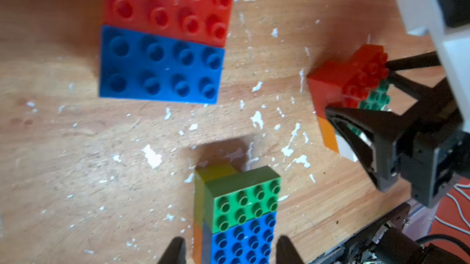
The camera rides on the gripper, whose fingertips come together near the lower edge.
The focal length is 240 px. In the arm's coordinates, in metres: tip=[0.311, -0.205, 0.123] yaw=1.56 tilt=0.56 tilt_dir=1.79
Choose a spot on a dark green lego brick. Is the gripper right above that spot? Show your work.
Dark green lego brick: pixel (242, 195)
Where the gripper would land: (157, 143)
Error right in the picture: about 0.049 m
Error up in the picture: about -0.037 m
Picture right, in the arm's axes = (cos(yaw), sin(yaw)) = (cos(1.56), sin(1.56)) = (0.011, 1.000)
Picture up, in the arm's axes = (-sin(yaw), cos(yaw)) = (-1.000, 0.011)
Move = error right * picture right + error up * picture up = 0.049 * (0.011, 1.000) + (-0.037) * (-1.000, 0.011) = (0.038, 0.049) m
Target = tip + move = (0.311, -0.205) + (0.038, 0.049) = (0.349, -0.156) m
Length of the move = sqrt(0.038^2 + 0.049^2) = 0.062 m
Lined up (within 0.02 m)? 0.062 >= 0.02, so no
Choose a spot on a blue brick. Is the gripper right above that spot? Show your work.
Blue brick: pixel (151, 68)
Where the gripper would land: (157, 143)
Error right in the picture: about -0.008 m
Error up in the picture: about 0.059 m
Picture right, in the arm's axes = (cos(yaw), sin(yaw)) = (cos(1.56), sin(1.56)) = (0.011, 1.000)
Picture up, in the arm's axes = (-sin(yaw), cos(yaw)) = (-1.000, 0.011)
Move = error right * picture right + error up * picture up = -0.008 * (0.011, 1.000) + 0.059 * (-1.000, 0.011) = (-0.059, -0.007) m
Target = tip + move = (0.311, -0.205) + (-0.059, -0.007) = (0.252, -0.212) m
Length of the move = sqrt((-0.059)^2 + (-0.007)^2) = 0.059 m
Lined up (within 0.02 m)? 0.059 >= 0.02, so no
